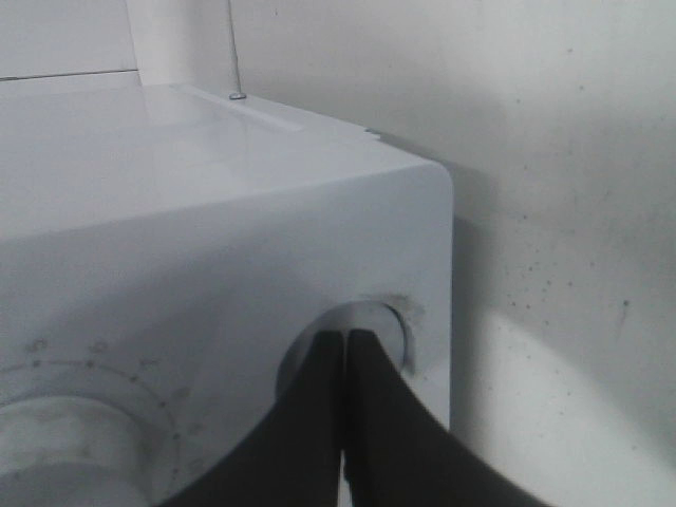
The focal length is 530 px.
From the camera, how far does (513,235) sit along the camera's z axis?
130 mm

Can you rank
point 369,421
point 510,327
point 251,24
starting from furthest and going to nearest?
point 251,24 → point 510,327 → point 369,421

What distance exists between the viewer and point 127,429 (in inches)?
3.73

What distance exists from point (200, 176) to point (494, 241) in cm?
7.5

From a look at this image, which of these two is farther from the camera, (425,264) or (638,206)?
(425,264)

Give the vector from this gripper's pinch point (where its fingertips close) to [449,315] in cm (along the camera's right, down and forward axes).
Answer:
(2.7, -1.1, 0.9)

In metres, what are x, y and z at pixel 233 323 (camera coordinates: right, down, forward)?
(-0.021, 0.018, 0.105)

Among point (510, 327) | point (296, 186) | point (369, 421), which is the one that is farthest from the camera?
point (510, 327)

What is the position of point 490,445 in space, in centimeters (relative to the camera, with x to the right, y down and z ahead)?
(4.4, 6.2, 15.5)

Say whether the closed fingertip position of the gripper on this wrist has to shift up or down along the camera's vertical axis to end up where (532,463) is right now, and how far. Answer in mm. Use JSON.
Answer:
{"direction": "down", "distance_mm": 29}

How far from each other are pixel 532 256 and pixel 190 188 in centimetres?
7.9

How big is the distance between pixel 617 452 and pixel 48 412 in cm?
11.1

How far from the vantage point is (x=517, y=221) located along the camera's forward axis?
0.13 metres

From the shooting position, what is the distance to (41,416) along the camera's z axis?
0.288 ft

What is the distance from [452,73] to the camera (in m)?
0.14

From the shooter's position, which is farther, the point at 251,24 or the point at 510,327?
the point at 251,24

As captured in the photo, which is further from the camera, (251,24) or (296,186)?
(251,24)

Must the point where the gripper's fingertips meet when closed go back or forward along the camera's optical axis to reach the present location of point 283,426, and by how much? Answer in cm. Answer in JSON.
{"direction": "back", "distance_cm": 4.2}

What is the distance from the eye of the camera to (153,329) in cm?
9.8

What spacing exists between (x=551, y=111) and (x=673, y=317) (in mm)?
47

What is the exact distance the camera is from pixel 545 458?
134 millimetres

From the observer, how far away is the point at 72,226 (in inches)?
3.51

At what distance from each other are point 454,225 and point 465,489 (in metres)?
0.10

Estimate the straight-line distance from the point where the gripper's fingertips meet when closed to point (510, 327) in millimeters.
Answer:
48

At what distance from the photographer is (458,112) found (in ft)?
0.46

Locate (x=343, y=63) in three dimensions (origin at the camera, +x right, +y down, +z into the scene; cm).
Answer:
(0.2, -6.4, 20.0)
